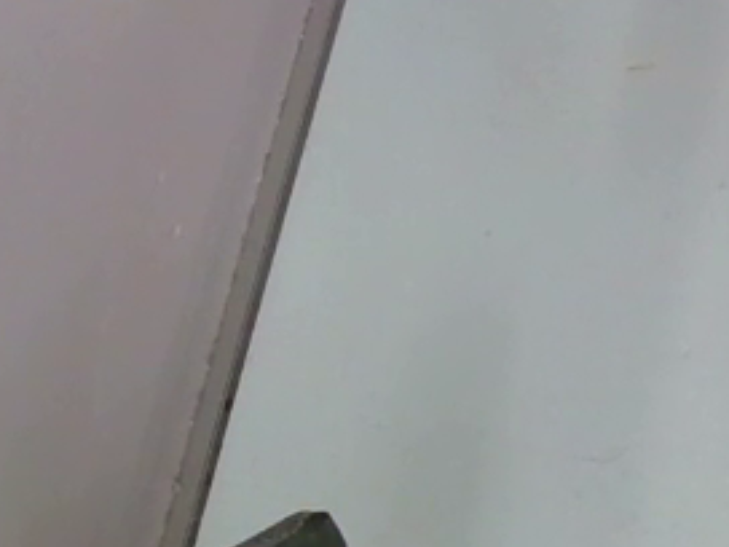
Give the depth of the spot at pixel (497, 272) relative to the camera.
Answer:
35.6 centimetres
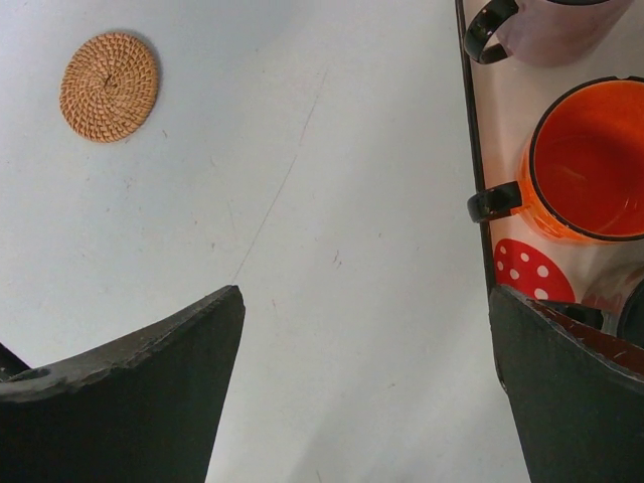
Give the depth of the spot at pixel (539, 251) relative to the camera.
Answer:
29.3 centimetres
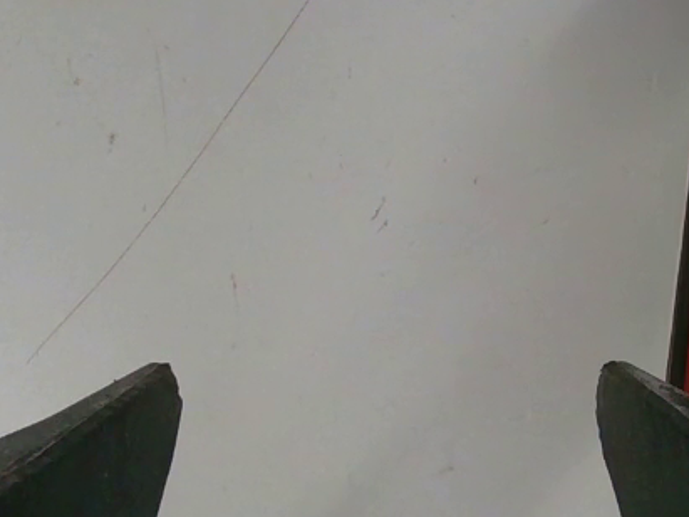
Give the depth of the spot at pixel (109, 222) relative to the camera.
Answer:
28.6 centimetres
